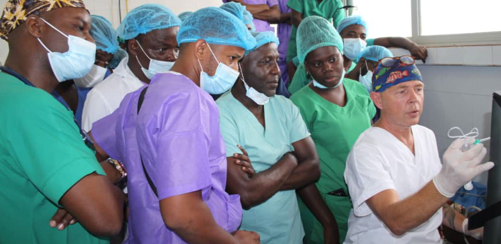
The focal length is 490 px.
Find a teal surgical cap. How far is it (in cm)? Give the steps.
Pixel: (215, 29)
Endpoints: (183, 24), (254, 38)
Apparent size = √((254 - 183)² + (38 - 24)²) = 72 px
Physical size ≈ 23.7 cm
Depth = focal length · physical size / apparent size = 490 · 23.7 / 72 = 161.3 cm
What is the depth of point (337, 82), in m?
2.330
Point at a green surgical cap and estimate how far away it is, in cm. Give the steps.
Pixel: (316, 36)
Endpoints: (296, 41), (336, 30)
Apparent size = √((336 - 296)² + (41 - 30)²) = 41 px
Physical size ≈ 20.6 cm
Depth = focal length · physical size / apparent size = 490 · 20.6 / 41 = 246.2 cm
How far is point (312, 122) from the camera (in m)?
2.227
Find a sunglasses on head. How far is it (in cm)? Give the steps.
Pixel: (397, 60)
Endpoints: (378, 62), (414, 60)
Apparent size = √((414 - 378)² + (62 - 60)²) = 36 px
Physical size ≈ 13.1 cm
Depth = focal length · physical size / apparent size = 490 · 13.1 / 36 = 178.3 cm
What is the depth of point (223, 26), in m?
1.603
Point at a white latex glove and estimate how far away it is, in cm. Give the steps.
Pixel: (460, 167)
Endpoints: (437, 189), (483, 144)
Apparent size = √((483 - 437)² + (189 - 144)²) = 64 px
Physical size ≈ 18.2 cm
Depth = focal length · physical size / apparent size = 490 · 18.2 / 64 = 139.3 cm
